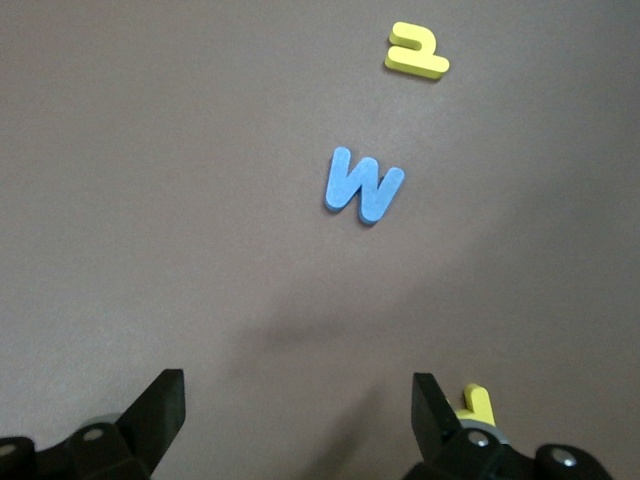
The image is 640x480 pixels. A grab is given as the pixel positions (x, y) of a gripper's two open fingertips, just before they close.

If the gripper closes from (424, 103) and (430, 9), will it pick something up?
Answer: Yes

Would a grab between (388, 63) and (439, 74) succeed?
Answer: No

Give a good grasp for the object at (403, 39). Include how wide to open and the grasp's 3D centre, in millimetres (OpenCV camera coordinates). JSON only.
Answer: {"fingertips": [[410, 92], [424, 16]], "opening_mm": 45, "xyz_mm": [51, -104, 210]}

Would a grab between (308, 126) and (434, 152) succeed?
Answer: No

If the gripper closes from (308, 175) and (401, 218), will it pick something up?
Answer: Yes

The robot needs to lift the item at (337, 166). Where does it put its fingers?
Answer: [[307, 168], [412, 207]]

